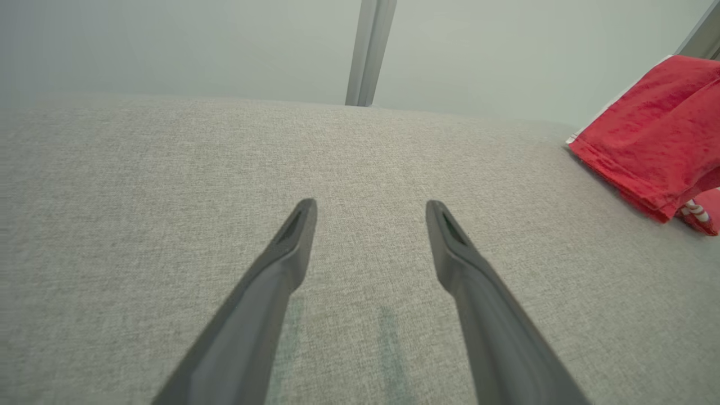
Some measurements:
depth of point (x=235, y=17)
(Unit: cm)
48.8 centimeters
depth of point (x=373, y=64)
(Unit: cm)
62.2 centimeters
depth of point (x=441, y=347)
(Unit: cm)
13.3 centimeters
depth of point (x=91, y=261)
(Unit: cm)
12.8 centimeters
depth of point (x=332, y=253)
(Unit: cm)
16.0 centimeters
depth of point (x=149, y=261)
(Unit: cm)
13.4 centimeters
